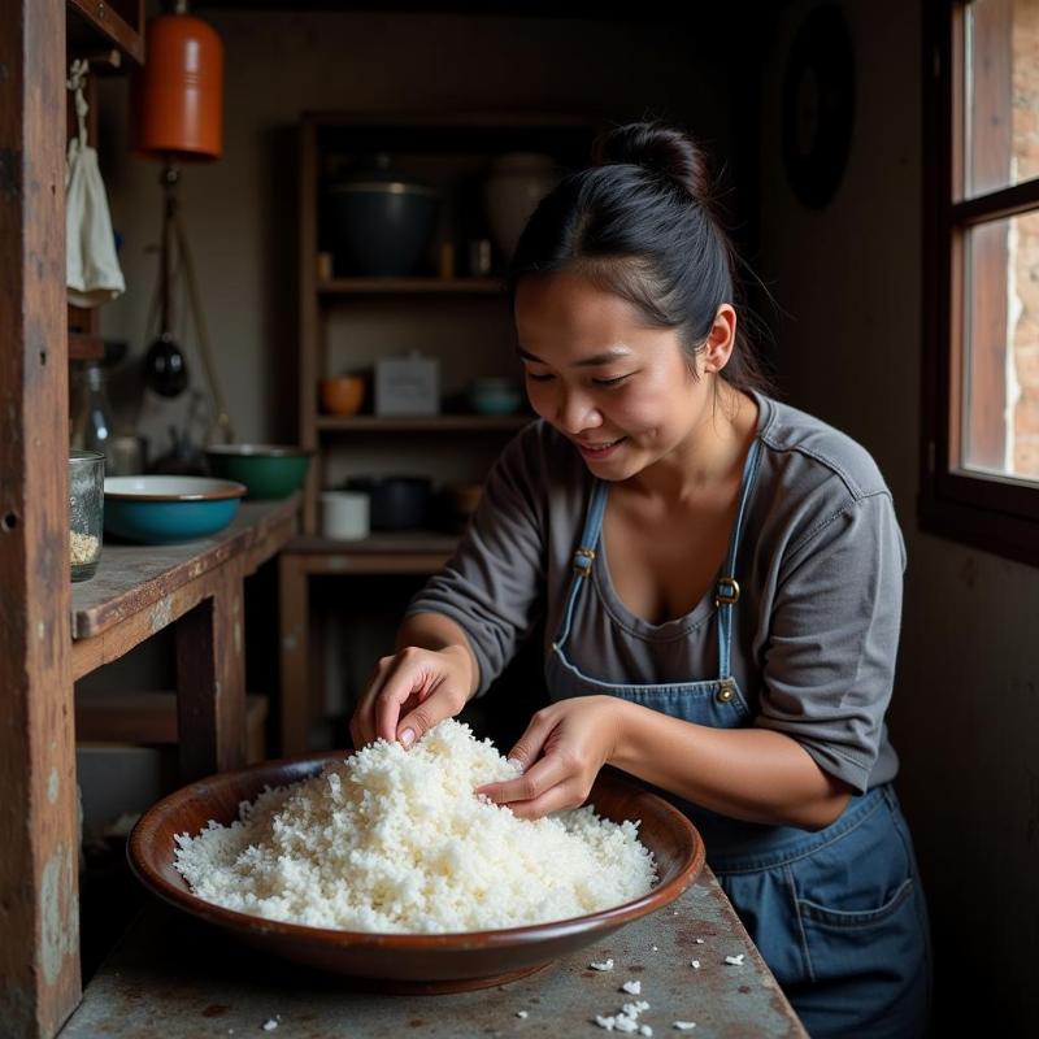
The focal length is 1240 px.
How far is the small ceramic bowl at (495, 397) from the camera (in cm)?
384.2
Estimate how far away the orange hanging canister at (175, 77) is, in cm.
303.7
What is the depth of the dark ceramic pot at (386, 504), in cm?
382.4
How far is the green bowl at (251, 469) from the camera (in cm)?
261.3
